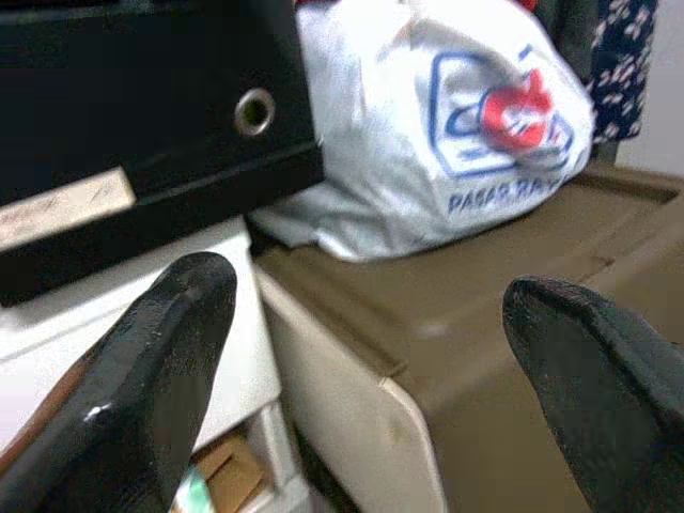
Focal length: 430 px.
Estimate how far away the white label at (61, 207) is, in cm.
21.5
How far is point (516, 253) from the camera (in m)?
0.36
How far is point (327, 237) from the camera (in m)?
0.39
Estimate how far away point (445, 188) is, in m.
0.34
